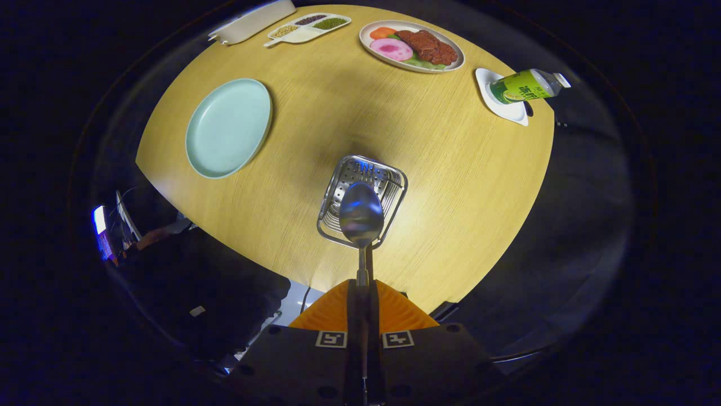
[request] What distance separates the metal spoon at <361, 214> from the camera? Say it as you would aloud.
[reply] Fourteen centimetres
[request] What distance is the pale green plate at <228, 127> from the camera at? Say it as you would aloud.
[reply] Twenty-three centimetres
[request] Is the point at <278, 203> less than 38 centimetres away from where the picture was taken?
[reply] Yes
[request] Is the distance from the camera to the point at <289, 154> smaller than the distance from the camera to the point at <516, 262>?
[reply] Yes
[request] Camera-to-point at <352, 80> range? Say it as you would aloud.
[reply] Twenty-three centimetres
